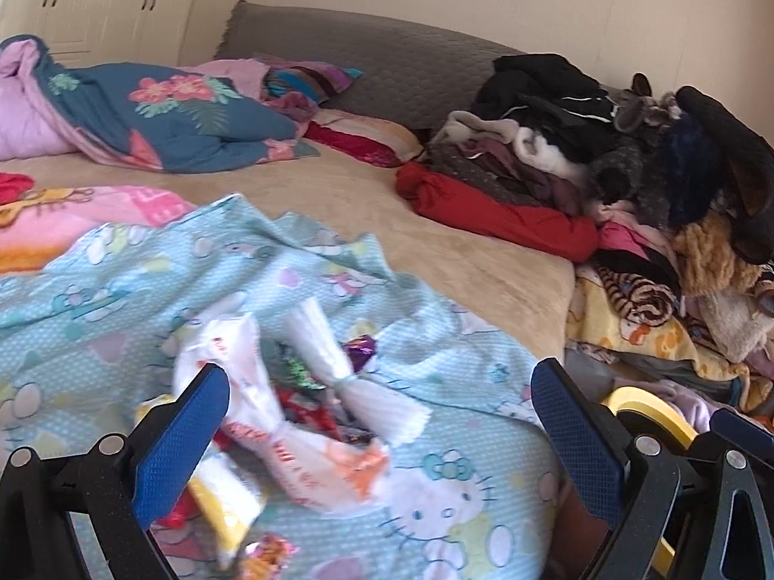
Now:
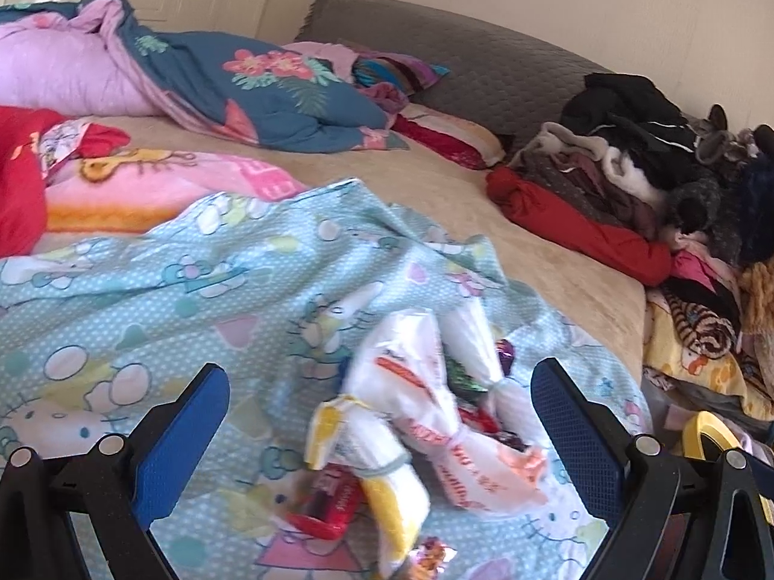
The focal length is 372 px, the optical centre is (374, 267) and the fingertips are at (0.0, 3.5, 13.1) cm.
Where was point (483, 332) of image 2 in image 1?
[320, 330]
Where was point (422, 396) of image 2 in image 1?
[237, 395]
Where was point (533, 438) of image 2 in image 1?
[387, 435]
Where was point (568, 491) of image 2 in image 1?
[442, 488]
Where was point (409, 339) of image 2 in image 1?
[224, 342]
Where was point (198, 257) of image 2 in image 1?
[83, 286]
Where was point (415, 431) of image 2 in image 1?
[233, 428]
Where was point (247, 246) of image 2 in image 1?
[124, 271]
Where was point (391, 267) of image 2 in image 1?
[257, 275]
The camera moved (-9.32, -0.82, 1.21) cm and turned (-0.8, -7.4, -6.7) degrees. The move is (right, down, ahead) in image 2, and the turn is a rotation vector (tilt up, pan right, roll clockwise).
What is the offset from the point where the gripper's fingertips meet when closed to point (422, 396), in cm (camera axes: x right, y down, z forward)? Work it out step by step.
In image 1: (237, 395)
Lens distortion: too large to triangulate
Estimated depth ≈ 20.6 cm
Right of the camera ≈ 2.8 cm
Down from the camera ≈ 7.5 cm
From the fingertips = (right, down, depth) - fingertips = (2.8, 7.5, 20.6) - (0.0, 3.5, 13.1) = (2.8, 4.0, 7.5) cm
Would closing now pinch that exact spot? no
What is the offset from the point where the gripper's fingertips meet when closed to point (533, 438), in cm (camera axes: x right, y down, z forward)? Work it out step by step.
In image 1: (387, 435)
Lens distortion: too large to triangulate
Estimated depth ≈ 24.7 cm
Right of the camera ≈ 12.3 cm
Down from the camera ≈ 13.3 cm
From the fingertips = (right, down, depth) - fingertips = (12.3, 13.3, 24.7) - (0.0, 3.5, 13.1) = (12.3, 9.8, 11.6) cm
Would closing now pinch that exact spot? no
